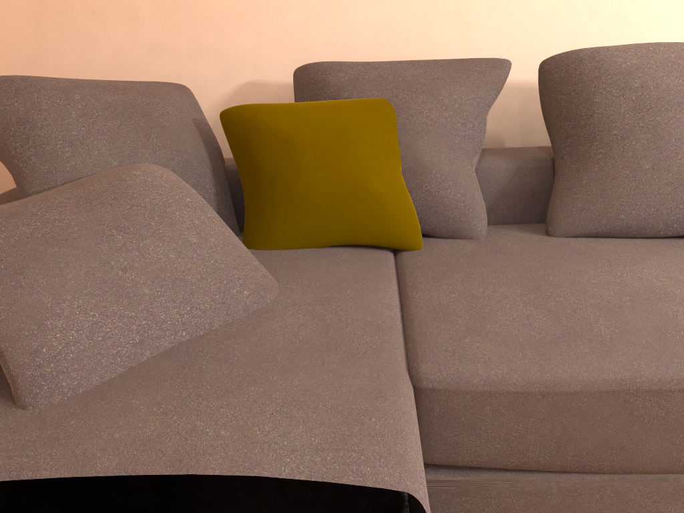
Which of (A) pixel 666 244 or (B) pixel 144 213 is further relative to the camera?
(A) pixel 666 244

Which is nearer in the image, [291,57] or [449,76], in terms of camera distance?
[449,76]

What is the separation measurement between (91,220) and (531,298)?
1005 millimetres

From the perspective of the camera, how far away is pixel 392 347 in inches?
49.4

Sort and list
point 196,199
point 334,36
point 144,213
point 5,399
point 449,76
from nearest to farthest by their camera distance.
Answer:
1. point 5,399
2. point 144,213
3. point 196,199
4. point 449,76
5. point 334,36

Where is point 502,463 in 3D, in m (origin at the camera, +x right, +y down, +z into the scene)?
(0.33, 0.43, 1.22)

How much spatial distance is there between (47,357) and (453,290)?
0.92 metres

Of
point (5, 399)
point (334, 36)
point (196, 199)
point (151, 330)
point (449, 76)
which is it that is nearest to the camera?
point (5, 399)

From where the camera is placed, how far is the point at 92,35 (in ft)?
7.70

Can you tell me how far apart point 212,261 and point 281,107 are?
0.71 meters

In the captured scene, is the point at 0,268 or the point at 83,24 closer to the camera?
the point at 0,268

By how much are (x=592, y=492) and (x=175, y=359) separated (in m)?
0.91

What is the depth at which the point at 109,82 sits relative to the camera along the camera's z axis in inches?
74.6

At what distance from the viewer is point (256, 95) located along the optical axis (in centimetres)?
240

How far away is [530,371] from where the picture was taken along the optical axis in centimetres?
116

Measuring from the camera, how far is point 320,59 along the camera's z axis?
2.34m

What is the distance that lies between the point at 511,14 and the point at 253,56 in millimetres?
1008

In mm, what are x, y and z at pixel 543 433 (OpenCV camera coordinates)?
(402, 354, 1183)

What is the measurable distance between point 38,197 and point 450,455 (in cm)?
108

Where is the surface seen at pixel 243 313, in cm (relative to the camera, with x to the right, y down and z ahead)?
(-22, 13, 135)

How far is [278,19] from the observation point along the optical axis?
90.4 inches

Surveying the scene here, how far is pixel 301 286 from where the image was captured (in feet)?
4.92

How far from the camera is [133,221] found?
1.29 m
